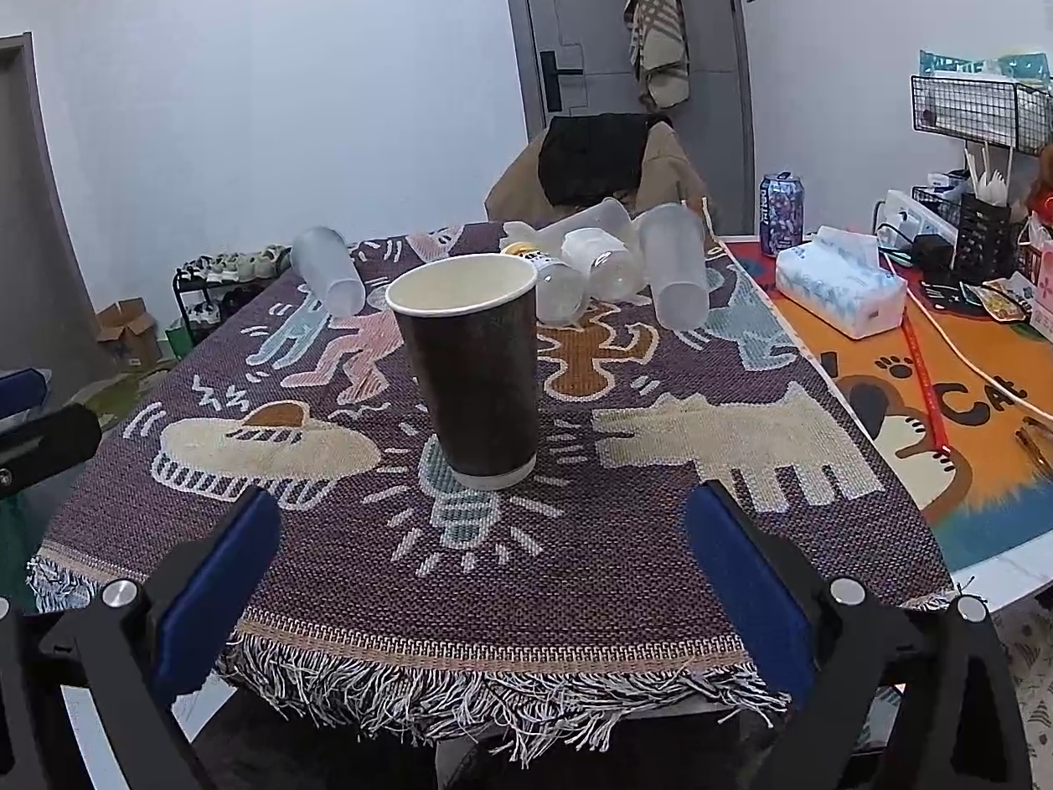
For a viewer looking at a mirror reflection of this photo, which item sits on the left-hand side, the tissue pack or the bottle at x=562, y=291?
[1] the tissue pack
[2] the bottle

[1] the tissue pack

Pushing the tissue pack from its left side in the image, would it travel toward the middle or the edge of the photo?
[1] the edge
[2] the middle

[1] the edge

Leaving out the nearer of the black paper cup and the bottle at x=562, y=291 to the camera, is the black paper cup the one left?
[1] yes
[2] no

[2] no

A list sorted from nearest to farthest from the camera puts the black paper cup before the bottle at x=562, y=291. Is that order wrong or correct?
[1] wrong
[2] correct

[2] correct

